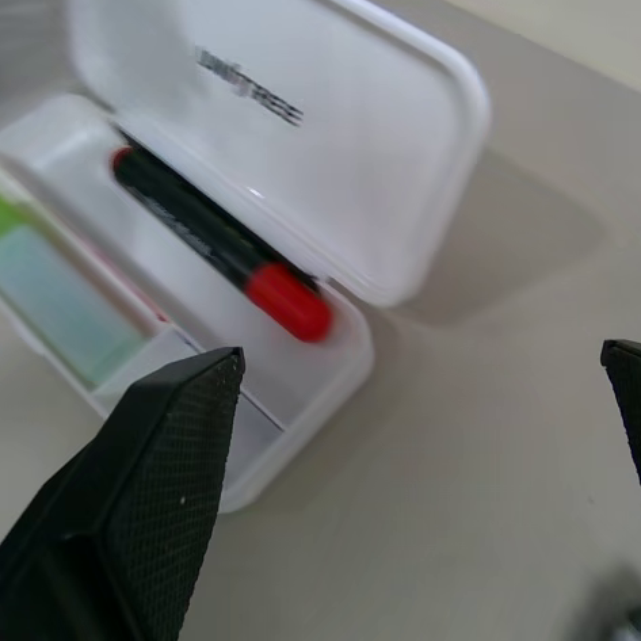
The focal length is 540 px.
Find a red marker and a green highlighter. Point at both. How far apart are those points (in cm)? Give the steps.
Red marker: pixel (237, 255), depth ≈ 20.2 cm
Green highlighter: pixel (60, 305), depth ≈ 22.1 cm
Difference in the image plane ≈ 8.2 cm
Depth difference = 22.1 − 20.2 = 1.9 cm
Straight-line distance = √(difference in the image plane² + depth difference²) = √(8.2² + 1.9²) = 8.4 cm
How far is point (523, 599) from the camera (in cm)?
16.8
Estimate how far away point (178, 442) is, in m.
0.072
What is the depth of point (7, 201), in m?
0.243
